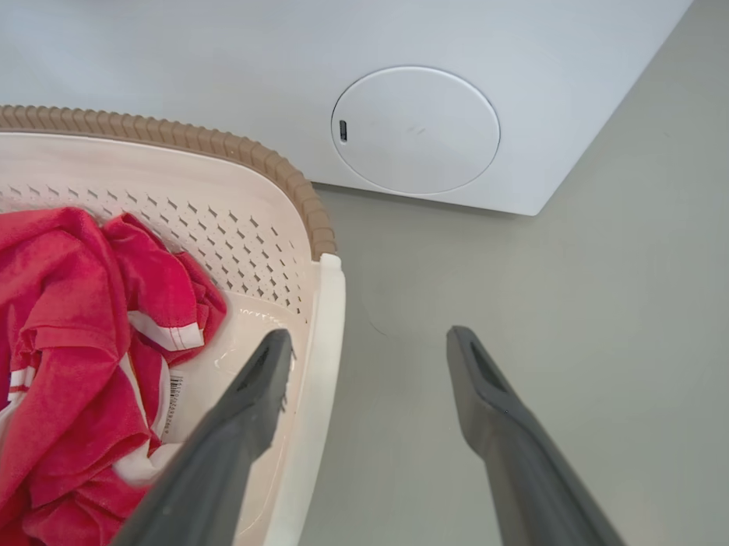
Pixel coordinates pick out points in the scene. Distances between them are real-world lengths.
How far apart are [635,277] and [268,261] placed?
0.962 ft

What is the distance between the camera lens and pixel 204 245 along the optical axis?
0.254m

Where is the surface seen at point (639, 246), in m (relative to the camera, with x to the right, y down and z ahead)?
(0.234, -0.022, 0.323)

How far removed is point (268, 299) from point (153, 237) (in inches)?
3.35

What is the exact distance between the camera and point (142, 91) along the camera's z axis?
289 millimetres

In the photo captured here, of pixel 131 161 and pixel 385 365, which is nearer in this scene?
pixel 131 161

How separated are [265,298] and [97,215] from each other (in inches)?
4.72

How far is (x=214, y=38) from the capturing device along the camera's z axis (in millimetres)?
245

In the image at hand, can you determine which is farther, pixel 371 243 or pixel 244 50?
pixel 371 243

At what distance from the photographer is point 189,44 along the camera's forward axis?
25.2cm

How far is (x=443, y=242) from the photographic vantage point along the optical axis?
1.070 ft

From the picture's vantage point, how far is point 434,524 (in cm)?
24.1

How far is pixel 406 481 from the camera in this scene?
0.831ft

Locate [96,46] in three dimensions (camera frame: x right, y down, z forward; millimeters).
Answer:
(-178, -151, 258)

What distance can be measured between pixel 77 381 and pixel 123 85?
21.6cm

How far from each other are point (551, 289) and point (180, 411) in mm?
294

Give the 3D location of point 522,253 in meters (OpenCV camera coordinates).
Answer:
(0.132, -0.016, 0.320)

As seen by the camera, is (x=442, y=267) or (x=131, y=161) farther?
(x=442, y=267)

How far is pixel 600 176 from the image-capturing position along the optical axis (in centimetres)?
34.4

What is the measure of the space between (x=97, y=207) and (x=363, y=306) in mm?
193

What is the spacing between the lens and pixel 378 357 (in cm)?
29.0
